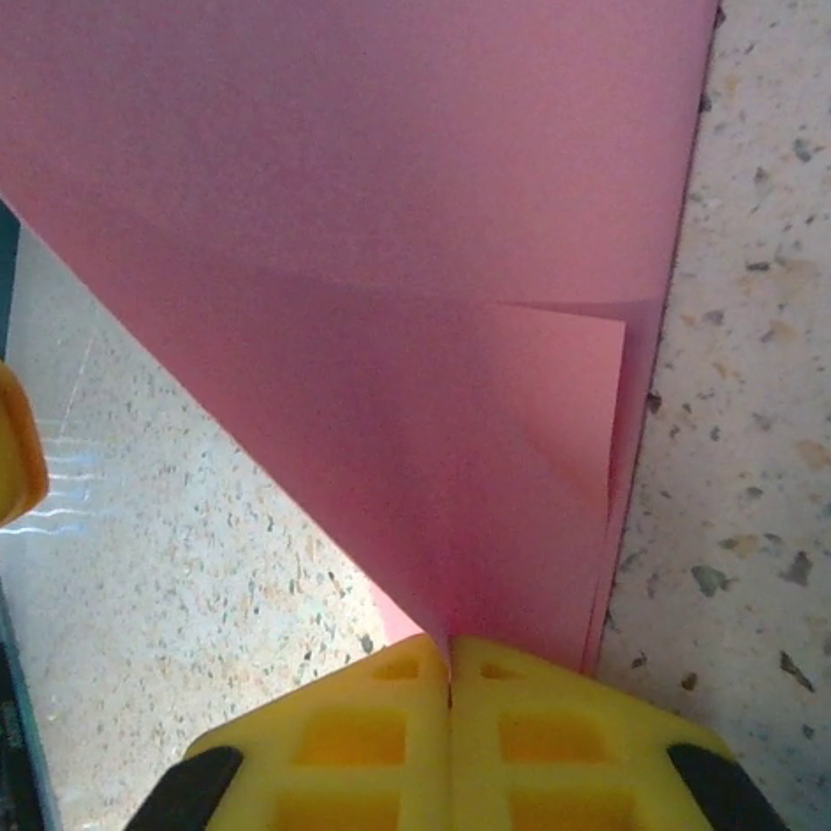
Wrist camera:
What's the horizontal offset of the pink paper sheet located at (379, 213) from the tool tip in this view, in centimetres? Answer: Left 1.1 cm
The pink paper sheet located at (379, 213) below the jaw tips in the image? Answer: No
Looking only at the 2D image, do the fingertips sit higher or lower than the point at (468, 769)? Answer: Higher
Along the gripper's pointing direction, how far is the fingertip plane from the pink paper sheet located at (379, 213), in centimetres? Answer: 3.5 cm
